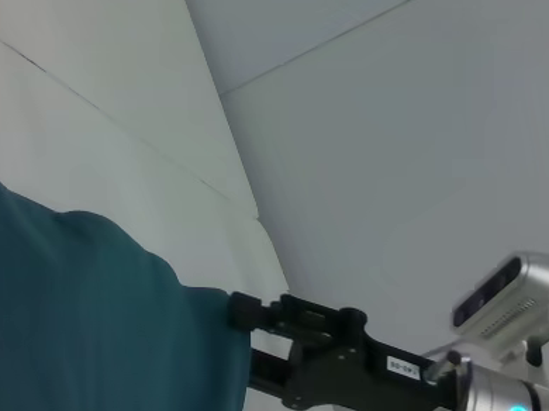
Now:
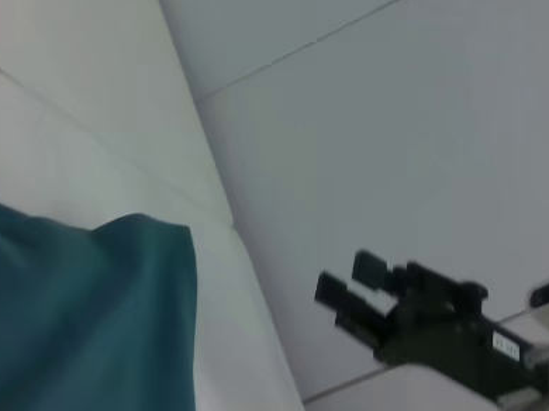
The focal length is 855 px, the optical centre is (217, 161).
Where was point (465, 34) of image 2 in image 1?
[490, 26]
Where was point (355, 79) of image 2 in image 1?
[380, 72]
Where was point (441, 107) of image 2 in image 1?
[466, 99]
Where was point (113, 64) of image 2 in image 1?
[140, 58]
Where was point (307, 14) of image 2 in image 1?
[331, 8]
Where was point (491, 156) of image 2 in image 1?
[518, 148]
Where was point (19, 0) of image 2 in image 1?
out of view
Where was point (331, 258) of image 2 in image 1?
[357, 250]
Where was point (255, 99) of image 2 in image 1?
[280, 92]
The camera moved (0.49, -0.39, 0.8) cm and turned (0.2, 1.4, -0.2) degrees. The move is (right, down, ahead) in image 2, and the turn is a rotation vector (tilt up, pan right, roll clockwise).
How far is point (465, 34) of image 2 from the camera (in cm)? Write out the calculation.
In image 1: (490, 26)
Lens distortion: small
Without the rotation = (490, 26) rotated by (-0.2, -1.4, 0.2) degrees = (467, 31)
Shift in y = 31 - 34 = -3 px, too small to triangulate
Depth: about 97.0 cm
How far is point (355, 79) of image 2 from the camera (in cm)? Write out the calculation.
In image 1: (380, 72)
Lens distortion: small
Without the rotation = (380, 72) rotated by (-0.2, -1.4, 0.2) degrees = (359, 76)
Shift in x = 359 - 355 = 4 px, too small to triangulate
Depth: about 100.2 cm
